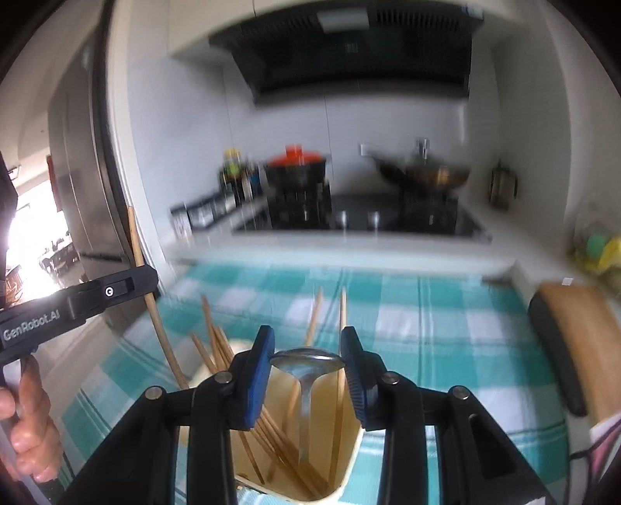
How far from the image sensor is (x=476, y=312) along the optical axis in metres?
0.372

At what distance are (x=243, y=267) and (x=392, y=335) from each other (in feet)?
1.373

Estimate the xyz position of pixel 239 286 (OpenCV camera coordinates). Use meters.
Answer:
(-0.160, 0.042, 0.556)

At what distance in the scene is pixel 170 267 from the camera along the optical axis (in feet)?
2.449

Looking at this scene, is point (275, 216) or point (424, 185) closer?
point (424, 185)

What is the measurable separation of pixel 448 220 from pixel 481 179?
1.415 feet

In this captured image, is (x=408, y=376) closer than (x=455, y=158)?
Yes

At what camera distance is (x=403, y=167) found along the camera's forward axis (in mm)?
545

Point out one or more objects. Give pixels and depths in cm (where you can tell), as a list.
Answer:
- metal spoon [307, 363]: 10.8 cm
- teal-and-white checked cloth [446, 330]: 35.5 cm
- wooden cutting board [578, 342]
- holder [351, 462]

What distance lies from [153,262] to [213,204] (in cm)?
30.3

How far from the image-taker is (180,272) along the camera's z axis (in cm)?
75.4

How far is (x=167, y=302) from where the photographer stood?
0.529m

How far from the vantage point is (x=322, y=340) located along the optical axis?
15.27 inches

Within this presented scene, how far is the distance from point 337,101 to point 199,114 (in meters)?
0.582

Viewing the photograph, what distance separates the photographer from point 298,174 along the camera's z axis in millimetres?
715

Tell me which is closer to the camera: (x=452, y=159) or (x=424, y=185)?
(x=424, y=185)

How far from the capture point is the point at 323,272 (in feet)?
1.819

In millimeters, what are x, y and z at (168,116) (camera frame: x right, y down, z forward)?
(-497, -547, 623)
